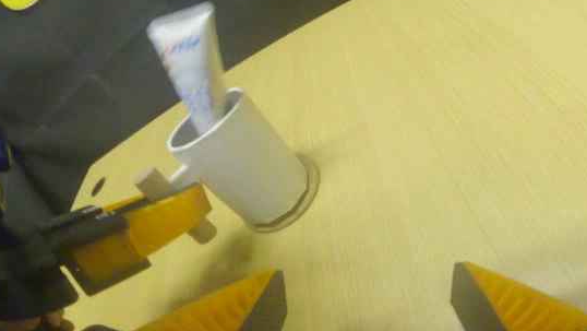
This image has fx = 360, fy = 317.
**What is the depth value of pixel <433, 24>? No need to be exact.**
39cm

**How far away does pixel <547, 326> sit from the point where this was shot? No need to be exact.**
8cm

**Tell me if pixel <558, 23> is beyond 14cm from the camera. Yes or no?**
yes

**Please estimate how far pixel <94, 69> lies from pixel <316, 217>. No need to be exact.**
73cm

**Determine whether pixel <540, 156> or pixel <151, 184> is closer to the camera.**
pixel <540, 156>

**Tell me the distance from the camera to pixel <94, 69>. No need to be exact.**
73cm

**What's the camera depth reading for pixel <316, 217>? No need to be exact.**
30cm

**How long would a straight line from pixel <540, 156> to pixel <151, 184> be? No need to be exact.**
30cm

